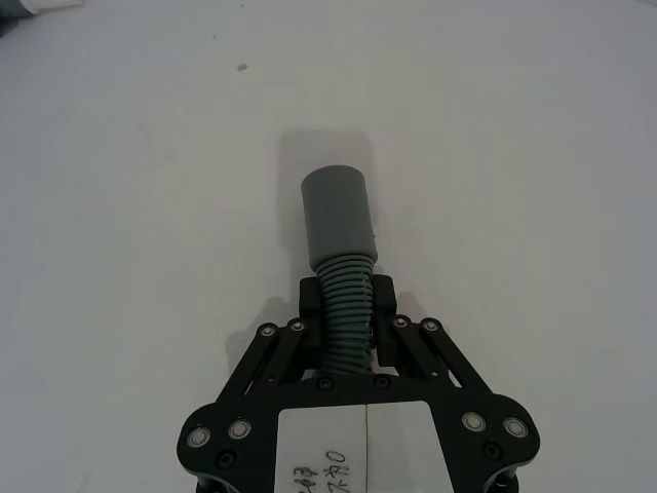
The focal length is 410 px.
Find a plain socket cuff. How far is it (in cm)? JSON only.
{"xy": [337, 216], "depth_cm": 17.5}
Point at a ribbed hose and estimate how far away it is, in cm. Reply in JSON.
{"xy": [347, 307], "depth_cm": 16.4}
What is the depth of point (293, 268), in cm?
19.4
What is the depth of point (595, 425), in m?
0.153
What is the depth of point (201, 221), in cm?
21.0
